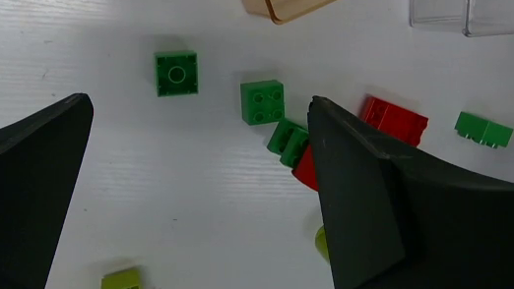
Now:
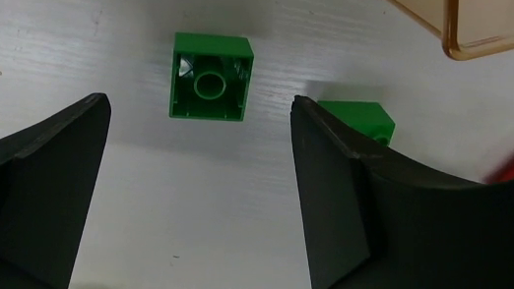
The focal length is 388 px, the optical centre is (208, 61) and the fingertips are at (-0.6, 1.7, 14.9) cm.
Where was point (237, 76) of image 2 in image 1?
[190, 66]
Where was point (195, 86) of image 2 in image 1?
[169, 76]
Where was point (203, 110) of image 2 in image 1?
[175, 90]
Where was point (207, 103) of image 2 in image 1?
[177, 85]
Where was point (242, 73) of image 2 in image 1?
[193, 64]
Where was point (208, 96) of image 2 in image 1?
[177, 81]
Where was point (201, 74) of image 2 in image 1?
[171, 69]
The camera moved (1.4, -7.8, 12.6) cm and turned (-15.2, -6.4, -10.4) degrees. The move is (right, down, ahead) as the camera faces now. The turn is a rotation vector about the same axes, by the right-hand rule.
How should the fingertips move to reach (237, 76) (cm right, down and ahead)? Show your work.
Same point in image 1: (190, 66)
Lens distortion: small
Without the rotation = (190, 66) rotated by (15.2, 6.4, 10.4) degrees = (243, -38)
Shift in y = -38 - 76 = -114 px
Pixels from centre = -38 - 61 = -99 px
Depth = (focal length * move down - pixels from centre * move ahead) / shift = (388 * (-7.8) - (-99) * 12.6) / (-114) = (-3026.4 - (-1247.4)) / (-114) = -1779 / (-114) = 15.6 cm
Right of the camera = (x - centre x) * depth / focal length = (237 - 208) * 15.6 / 388 = 1.2 cm
Down from the camera = (y - centre y) * depth / focal length = (76 - 61) * 15.6 / 388 = 0.6 cm
From the fingertips = (right, down, depth) - fingertips = (1.2, 0.6, 15.6) - (-0.6, 1.7, 14.9) = (1.8, -1.1, 0.7) cm
Would closing now pinch that exact spot? maybe
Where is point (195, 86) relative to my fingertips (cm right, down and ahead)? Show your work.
Same point in image 1: (169, 76)
Lens distortion: small
Without the rotation = (169, 76) rotated by (15.2, 6.4, 10.4) degrees = (219, -31)
Shift in y = -31 - 86 = -117 px
Pixels from centre = -31 - 61 = -92 px
Depth = (focal length * move down - pixels from centre * move ahead) / shift = (388 * (-7.8) - (-92) * 12.6) / (-117) = (-3026.4 - (-1159.2)) / (-117) = -1867.2 / (-117) = 16.0 cm
Right of the camera = (x - centre x) * depth / focal length = (195 - 208) * 16.0 / 388 = -0.5 cm
Down from the camera = (y - centre y) * depth / focal length = (86 - 61) * 16.0 / 388 = 1.0 cm
From the fingertips = (right, down, depth) - fingertips = (-0.5, 1.0, 16.0) - (-0.6, 1.7, 14.9) = (0.1, -0.7, 1.1) cm
Would closing now pinch that exact spot? maybe
